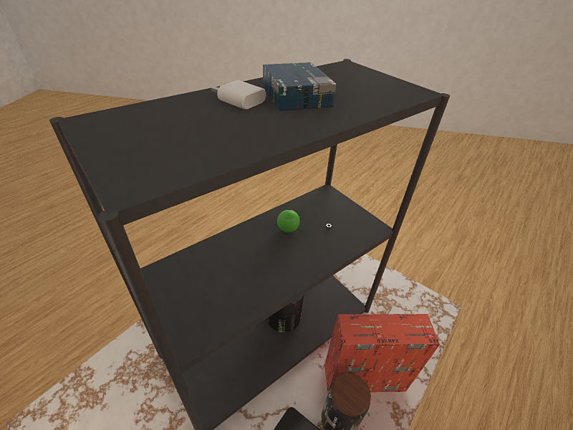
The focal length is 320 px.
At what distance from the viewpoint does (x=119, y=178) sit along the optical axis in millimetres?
274

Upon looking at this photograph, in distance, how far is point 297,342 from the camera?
0.732 meters

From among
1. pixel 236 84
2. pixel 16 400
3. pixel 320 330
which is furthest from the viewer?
pixel 16 400

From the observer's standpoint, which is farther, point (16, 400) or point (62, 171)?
point (62, 171)

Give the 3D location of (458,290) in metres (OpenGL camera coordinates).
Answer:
(0.938, -0.411, -1.750)

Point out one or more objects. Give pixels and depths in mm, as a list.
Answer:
- box (381,349): 548 mm
- charger (241,94): 380 mm
- ball (288,221): 589 mm

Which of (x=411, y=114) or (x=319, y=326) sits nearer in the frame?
(x=411, y=114)

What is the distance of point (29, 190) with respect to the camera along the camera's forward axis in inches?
88.42

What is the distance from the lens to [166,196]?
0.262 meters

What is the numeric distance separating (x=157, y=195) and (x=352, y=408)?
467 millimetres

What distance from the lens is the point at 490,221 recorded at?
7.238ft

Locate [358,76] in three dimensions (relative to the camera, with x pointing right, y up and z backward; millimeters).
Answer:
(113, 218, -506)

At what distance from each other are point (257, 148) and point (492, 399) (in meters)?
1.583

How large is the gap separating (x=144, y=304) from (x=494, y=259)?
84.57 inches

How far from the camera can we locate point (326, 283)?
0.861 m

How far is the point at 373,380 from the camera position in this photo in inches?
24.85

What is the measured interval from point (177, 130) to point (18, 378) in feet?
5.187

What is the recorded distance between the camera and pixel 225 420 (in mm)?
622
